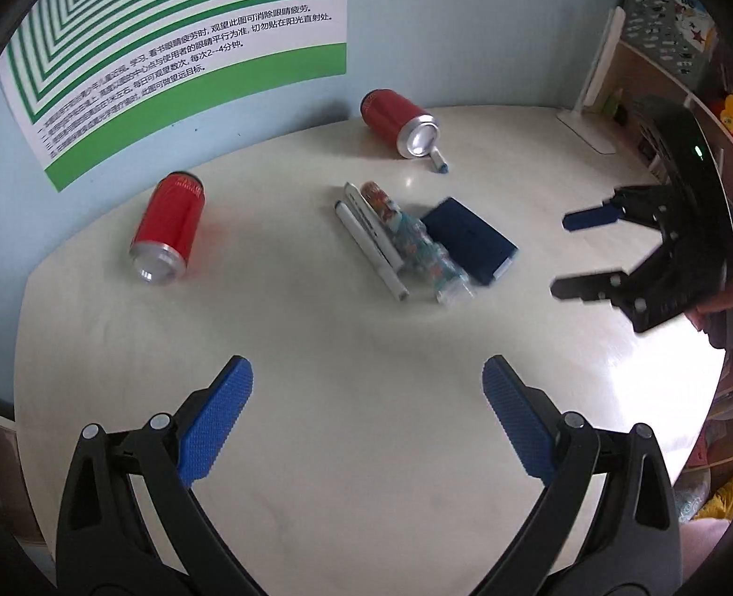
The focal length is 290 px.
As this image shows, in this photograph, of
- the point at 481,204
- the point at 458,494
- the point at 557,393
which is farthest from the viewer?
the point at 481,204

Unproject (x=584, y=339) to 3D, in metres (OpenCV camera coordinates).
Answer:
(0.230, 0.045, 0.241)

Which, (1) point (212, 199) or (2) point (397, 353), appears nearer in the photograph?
(2) point (397, 353)

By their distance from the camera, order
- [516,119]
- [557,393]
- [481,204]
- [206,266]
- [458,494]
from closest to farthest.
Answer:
[458,494]
[557,393]
[206,266]
[481,204]
[516,119]

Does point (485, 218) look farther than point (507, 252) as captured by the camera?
Yes

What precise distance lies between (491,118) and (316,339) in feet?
1.704

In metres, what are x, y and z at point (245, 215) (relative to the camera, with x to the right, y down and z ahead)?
(-0.138, -0.093, 0.300)

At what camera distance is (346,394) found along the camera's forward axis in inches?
8.47

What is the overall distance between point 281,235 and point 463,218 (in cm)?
18.7

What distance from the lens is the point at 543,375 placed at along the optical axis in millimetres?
225

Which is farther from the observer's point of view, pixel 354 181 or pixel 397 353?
pixel 354 181

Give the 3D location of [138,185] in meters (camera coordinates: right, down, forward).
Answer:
(-0.322, -0.157, 0.292)

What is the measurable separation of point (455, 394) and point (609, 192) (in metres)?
0.501

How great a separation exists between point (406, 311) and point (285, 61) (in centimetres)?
32.6

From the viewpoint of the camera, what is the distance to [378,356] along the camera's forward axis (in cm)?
23.1

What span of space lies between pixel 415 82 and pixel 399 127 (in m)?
0.149

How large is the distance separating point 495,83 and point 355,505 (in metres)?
0.669

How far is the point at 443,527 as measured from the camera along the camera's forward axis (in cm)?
16.3

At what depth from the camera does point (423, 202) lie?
319 mm

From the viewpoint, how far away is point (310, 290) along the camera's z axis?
0.848 ft

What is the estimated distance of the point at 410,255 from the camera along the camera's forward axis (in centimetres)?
26.0

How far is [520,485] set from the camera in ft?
0.583

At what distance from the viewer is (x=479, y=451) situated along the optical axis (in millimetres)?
193
